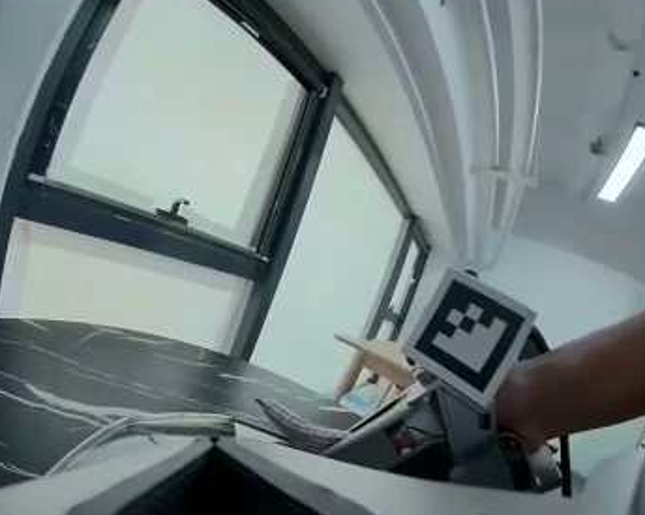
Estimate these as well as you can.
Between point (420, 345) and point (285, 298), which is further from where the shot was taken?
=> point (285, 298)
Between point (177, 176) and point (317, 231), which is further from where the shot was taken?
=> point (317, 231)
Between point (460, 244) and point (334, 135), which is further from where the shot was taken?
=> point (460, 244)
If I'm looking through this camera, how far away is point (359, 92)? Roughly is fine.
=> 1.3 m
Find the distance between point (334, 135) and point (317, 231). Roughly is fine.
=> 0.5 m
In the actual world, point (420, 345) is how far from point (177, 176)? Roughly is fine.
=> 0.8 m
